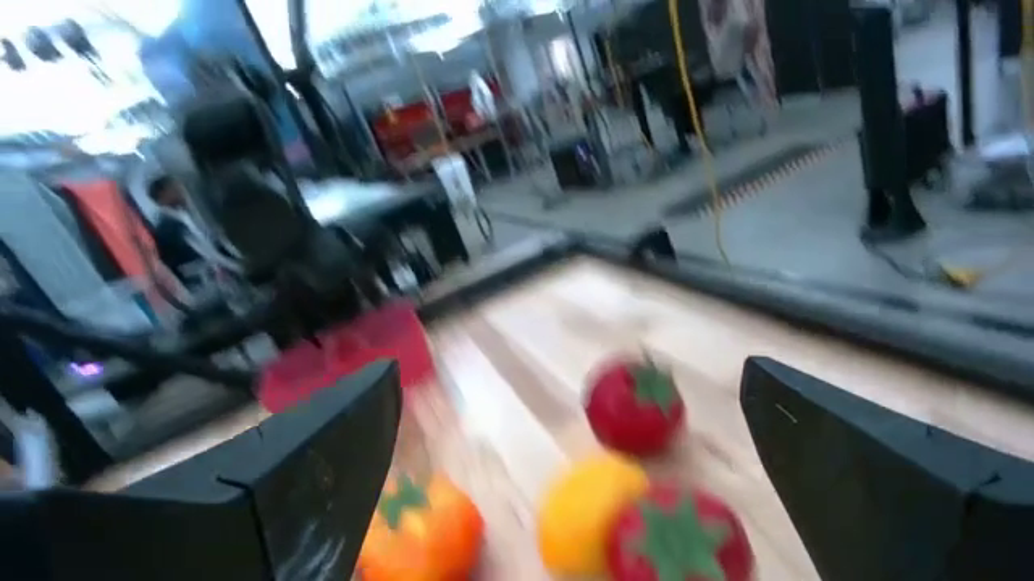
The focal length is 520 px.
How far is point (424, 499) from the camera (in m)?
0.305
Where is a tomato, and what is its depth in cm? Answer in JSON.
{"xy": [422, 546], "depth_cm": 28.7}
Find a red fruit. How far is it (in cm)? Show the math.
Pixel: (676, 541)
Endpoints: (611, 532), (745, 532)
Size in the image = 745 - 611 = 134 px
Real size ≈ 5.7 cm
Distance from the camera = focal length × real size / size in the image = 520 × 5.7 / 134 = 22.1 cm
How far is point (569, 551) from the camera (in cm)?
27.3
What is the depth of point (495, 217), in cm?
506.8
